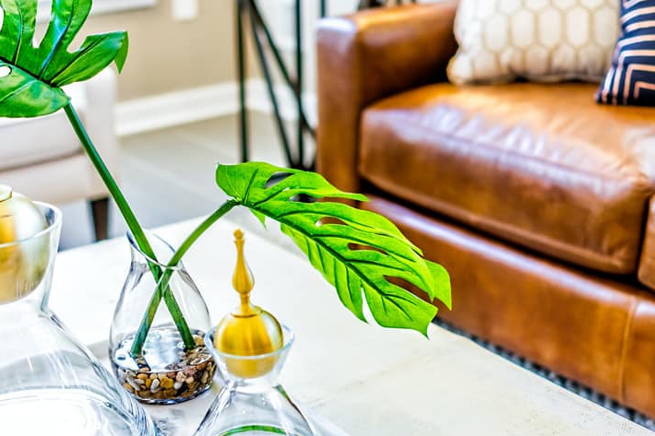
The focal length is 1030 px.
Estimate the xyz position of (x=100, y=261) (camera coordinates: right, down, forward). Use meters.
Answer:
(-0.29, 0.05, 1.29)

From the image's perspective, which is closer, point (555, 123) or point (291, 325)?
point (291, 325)

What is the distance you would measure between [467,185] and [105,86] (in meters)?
0.83

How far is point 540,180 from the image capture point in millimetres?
1593

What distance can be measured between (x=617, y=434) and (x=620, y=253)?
65 cm

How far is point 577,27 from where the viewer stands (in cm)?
187

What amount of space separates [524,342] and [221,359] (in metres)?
1.01

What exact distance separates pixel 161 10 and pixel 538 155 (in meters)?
1.97

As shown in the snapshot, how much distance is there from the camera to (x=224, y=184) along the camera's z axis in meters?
0.87

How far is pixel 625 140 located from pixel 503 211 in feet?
0.70

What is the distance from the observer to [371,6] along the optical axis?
2.21 meters

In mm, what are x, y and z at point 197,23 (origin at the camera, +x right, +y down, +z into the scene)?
(-427, -640, 3398)

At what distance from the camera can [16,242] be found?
72 centimetres

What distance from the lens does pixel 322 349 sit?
1.05 meters

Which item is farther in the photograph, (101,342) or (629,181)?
(629,181)

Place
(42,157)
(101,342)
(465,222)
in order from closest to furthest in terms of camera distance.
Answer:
(101,342)
(465,222)
(42,157)

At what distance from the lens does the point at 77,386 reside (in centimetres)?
81

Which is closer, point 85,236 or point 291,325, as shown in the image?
point 291,325

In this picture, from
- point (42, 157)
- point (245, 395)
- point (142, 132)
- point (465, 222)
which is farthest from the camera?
point (142, 132)

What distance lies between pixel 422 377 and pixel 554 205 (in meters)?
0.66

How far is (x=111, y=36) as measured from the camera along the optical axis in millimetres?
877

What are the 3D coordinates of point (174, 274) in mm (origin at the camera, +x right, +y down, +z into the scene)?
(-134, 49, 900)

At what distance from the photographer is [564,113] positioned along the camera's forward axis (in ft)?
5.52
